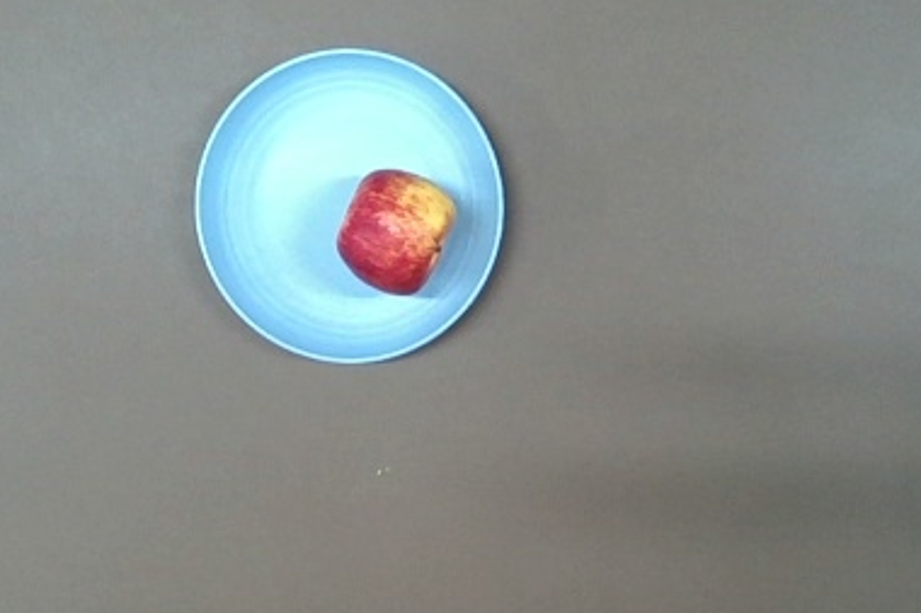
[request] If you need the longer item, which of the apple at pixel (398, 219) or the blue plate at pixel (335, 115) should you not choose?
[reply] the apple
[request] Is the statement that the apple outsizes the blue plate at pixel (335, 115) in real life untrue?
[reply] yes
